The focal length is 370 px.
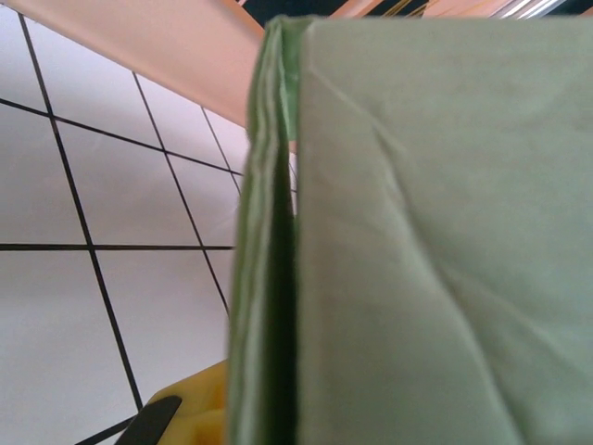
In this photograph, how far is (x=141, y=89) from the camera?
1.171 ft

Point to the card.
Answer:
(445, 260)

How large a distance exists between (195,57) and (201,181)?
6.37 inches

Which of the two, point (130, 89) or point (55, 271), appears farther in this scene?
point (130, 89)

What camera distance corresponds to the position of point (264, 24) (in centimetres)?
42.4

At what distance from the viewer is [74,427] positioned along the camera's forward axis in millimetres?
163

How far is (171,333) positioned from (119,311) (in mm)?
38

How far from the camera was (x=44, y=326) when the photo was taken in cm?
17.4

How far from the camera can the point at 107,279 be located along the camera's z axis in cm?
21.7

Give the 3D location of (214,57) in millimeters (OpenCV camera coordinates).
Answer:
(-95, -198, 431)

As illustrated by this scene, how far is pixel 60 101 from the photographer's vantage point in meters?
0.26

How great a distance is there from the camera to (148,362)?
21.0 cm

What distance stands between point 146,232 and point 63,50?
167 millimetres

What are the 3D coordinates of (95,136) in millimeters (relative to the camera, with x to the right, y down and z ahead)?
(-148, -65, 271)

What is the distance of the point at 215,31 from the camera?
1.321 feet

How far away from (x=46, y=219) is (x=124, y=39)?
23.8cm

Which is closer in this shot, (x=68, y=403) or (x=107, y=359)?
(x=68, y=403)

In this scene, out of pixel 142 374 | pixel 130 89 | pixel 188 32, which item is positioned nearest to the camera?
pixel 142 374
